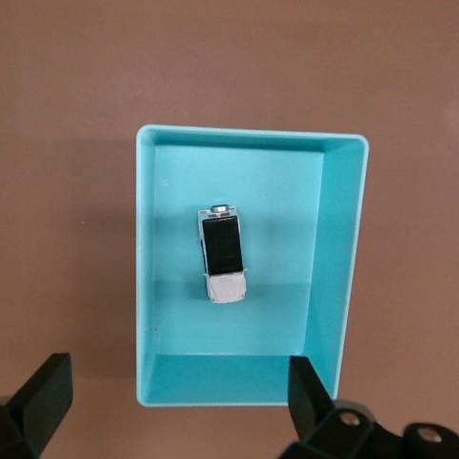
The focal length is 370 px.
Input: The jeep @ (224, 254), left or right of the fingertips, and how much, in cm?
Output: About 3.3 cm to the right.
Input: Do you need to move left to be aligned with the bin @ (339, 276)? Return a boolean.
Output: false
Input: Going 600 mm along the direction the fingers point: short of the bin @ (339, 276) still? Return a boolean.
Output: false
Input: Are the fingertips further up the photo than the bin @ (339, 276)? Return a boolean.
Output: False.
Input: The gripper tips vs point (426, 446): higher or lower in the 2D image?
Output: The gripper tips are higher in the 2D image.
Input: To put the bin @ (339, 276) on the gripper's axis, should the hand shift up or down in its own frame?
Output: It's down in the gripper's frame.
